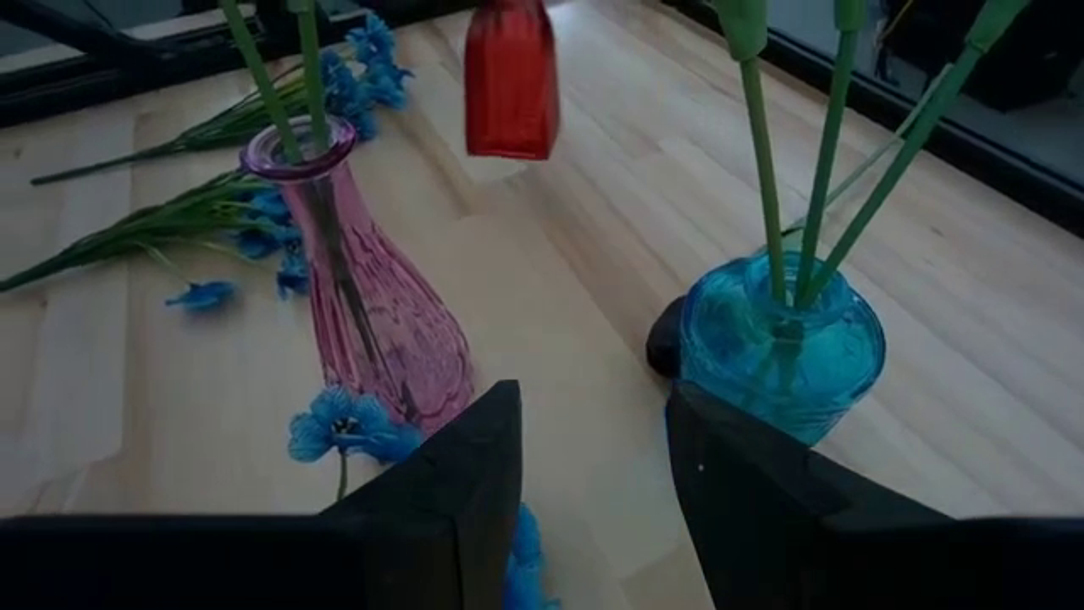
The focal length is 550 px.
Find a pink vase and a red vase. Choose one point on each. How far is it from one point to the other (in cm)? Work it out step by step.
Pink vase: at (390, 336), depth ≈ 21.8 cm
Red vase: at (510, 65), depth ≈ 29.7 cm
Gap in the image plane ≈ 14.9 cm
Depth gap = 29.7 - 21.8 = 7.9 cm
Straight-line distance = √(gap in the image plane² + depth gap²) = √(14.9² + 7.9²) = 16.9 cm
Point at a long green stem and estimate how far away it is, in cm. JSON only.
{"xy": [957, 75], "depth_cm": 15.2}
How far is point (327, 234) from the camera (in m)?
0.188
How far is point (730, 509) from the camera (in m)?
0.076
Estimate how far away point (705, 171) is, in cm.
38.2
